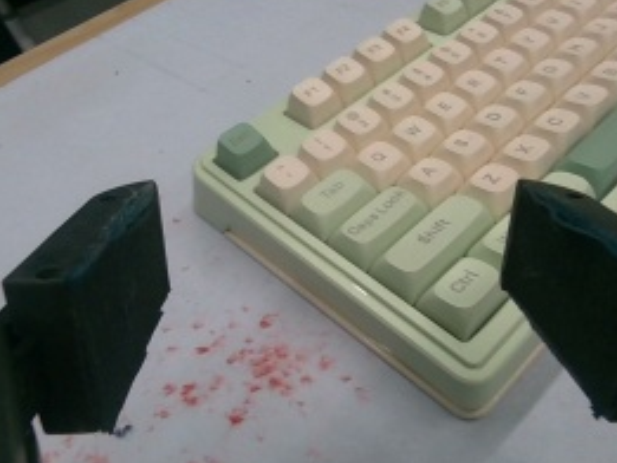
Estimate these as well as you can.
What's the distance from my viewpoint to the spot at (355, 308)?
a: 340 mm
b: 159 mm
b
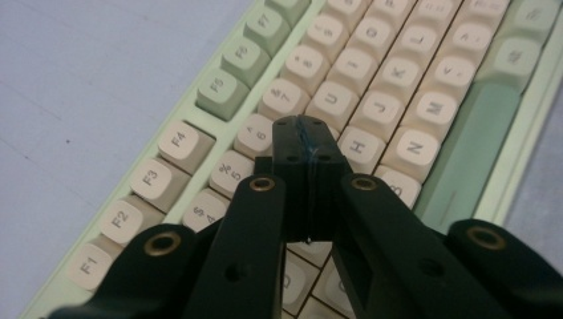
What's the distance from my viewpoint to the spot at (108, 144)?
a: 325 mm
b: 171 mm
c: 48 mm
d: 90 mm
b
